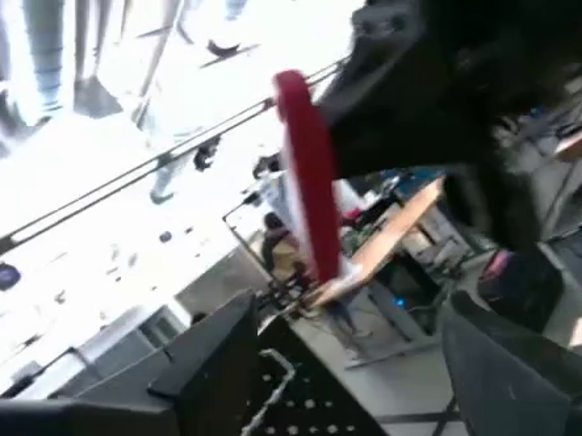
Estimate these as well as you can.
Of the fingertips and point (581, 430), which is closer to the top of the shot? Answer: The fingertips
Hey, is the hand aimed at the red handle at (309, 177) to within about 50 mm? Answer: Yes
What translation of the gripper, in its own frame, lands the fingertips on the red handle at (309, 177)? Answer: 11 mm left / 25 mm up / 48 mm forward
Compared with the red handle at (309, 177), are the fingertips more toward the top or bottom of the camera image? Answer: Bottom
